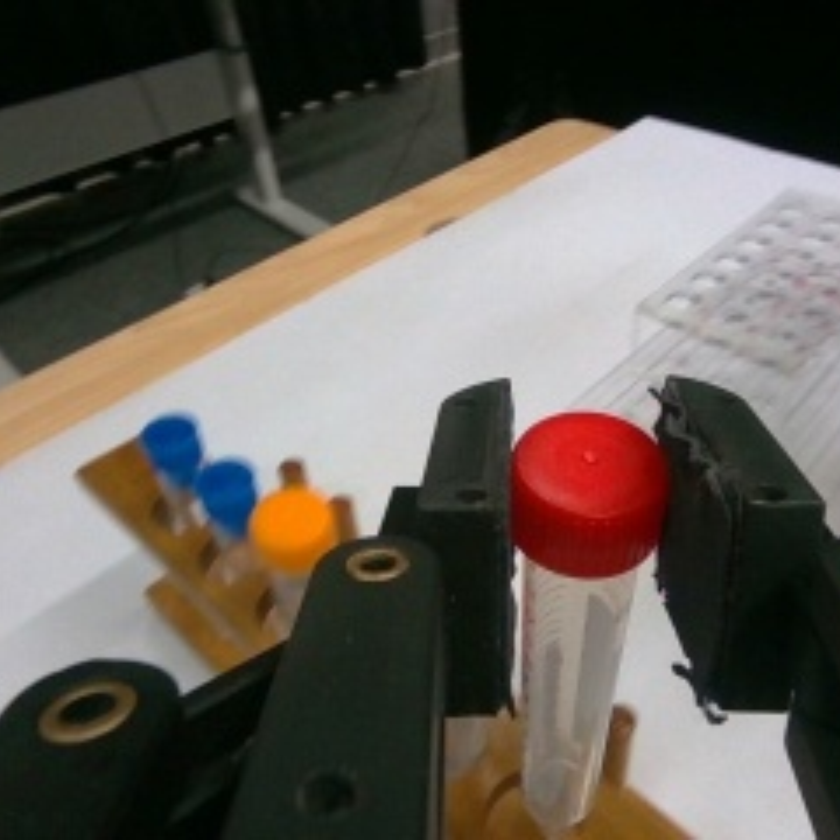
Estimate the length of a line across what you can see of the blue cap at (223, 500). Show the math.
Real span ~ 1.5 cm
Edge pixels: (206, 511), (254, 482)
Span in pixels = sqrt((254 - 206)**2 + (511 - 482)**2) = 56 px
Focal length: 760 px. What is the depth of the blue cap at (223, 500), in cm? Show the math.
Depth = focal length * real span / span in pixels = 760 * 1.5 / 56 = 20.4 cm
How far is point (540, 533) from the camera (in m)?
0.092
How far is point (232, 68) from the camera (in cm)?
167.3
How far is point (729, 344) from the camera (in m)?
0.335
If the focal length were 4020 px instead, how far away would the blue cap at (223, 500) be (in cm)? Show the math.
Depth = focal length * real span / span in pixels = 4020 * 1.5 / 56 = 107.7 cm
